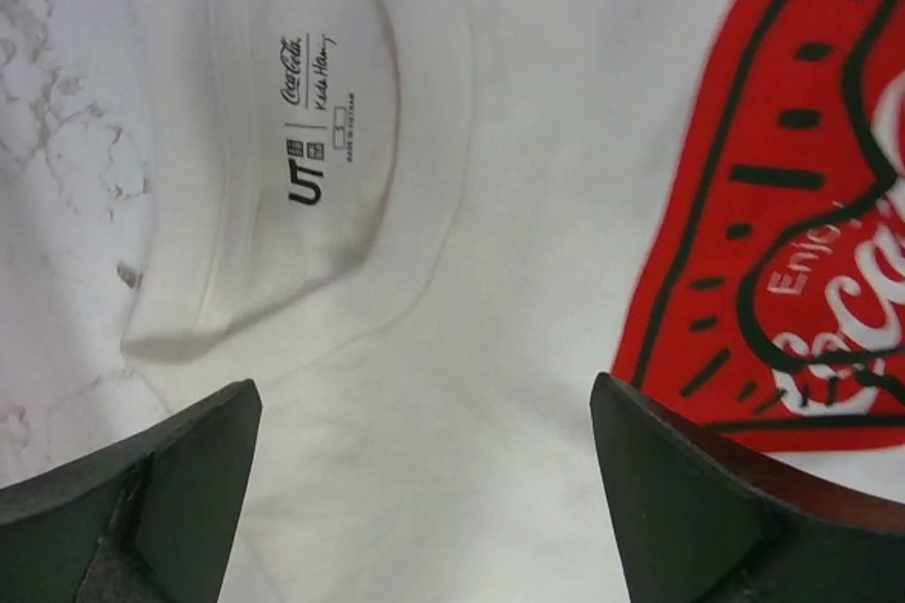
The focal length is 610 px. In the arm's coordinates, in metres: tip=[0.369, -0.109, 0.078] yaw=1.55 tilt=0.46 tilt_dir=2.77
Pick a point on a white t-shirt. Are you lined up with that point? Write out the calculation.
White t-shirt: at (411, 251)
Where the gripper would land: (391, 292)
Gap right in the picture: about 0.008 m
Gap up in the picture: about 0.015 m
Picture right, in the arm's axes = (cos(yaw), sin(yaw)) = (cos(1.55), sin(1.55)) = (0.021, 1.000)
Picture up, in the arm's axes = (-sin(yaw), cos(yaw)) = (-1.000, 0.021)
Move = gap right * picture right + gap up * picture up = 0.008 * (0.021, 1.000) + 0.015 * (-1.000, 0.021) = (-0.015, 0.008) m
Target = tip + move = (0.369, -0.109) + (-0.015, 0.008) = (0.354, -0.101) m
Length of the move = sqrt((-0.015)^2 + 0.008^2) = 0.017 m
Lined up (within 0.02 m)? 0.017 < 0.02, so yes
